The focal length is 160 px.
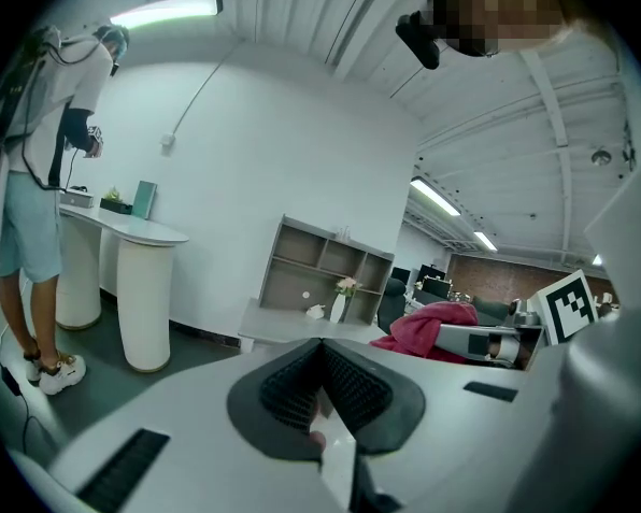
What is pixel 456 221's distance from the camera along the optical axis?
3457mm

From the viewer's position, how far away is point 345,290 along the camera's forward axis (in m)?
1.072

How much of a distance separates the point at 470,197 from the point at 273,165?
11.663ft

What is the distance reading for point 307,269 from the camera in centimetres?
116.4

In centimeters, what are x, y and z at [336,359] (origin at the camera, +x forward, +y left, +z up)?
(8.8, -0.9, -6.3)

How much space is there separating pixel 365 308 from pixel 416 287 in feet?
9.187

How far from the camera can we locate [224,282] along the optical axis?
1010mm

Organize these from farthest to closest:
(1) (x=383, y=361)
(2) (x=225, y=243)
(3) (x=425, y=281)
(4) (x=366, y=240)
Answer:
(3) (x=425, y=281) → (4) (x=366, y=240) → (2) (x=225, y=243) → (1) (x=383, y=361)

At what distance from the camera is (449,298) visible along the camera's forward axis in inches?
97.84

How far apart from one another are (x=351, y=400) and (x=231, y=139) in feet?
4.533

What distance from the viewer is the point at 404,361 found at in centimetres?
7.0

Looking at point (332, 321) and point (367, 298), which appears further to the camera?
point (367, 298)

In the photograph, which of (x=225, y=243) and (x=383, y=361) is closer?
(x=383, y=361)

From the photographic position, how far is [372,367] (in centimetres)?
6.7

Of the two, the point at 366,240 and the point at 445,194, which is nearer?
the point at 366,240

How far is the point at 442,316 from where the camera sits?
143 mm

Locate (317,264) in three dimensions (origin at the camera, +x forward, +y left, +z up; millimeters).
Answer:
(1096, 19, -51)

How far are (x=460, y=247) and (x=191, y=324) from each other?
738.9 centimetres

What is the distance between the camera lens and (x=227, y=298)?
3.367 feet

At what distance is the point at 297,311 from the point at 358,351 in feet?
3.595

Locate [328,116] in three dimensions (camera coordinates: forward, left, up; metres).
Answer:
(1.077, -0.057, 1.138)

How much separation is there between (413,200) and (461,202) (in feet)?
3.535

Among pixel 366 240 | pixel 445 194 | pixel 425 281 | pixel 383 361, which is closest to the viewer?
pixel 383 361
